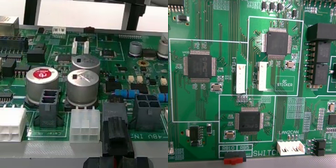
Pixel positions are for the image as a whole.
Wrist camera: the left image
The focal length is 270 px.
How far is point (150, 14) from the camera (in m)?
0.802
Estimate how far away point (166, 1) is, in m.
1.966
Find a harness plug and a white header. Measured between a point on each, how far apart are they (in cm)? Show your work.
Harness plug: pixel (115, 138), depth ~ 10.9 cm
White header: pixel (86, 125), depth ~ 12.5 cm
Gap in the image plane ~ 1.4 cm
Depth gap = 12.5 - 10.9 = 1.6 cm
Distance = sqrt(gap in the image plane**2 + depth gap**2) = sqrt(1.4**2 + 1.6**2) = 2.1 cm
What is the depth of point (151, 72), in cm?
19.4
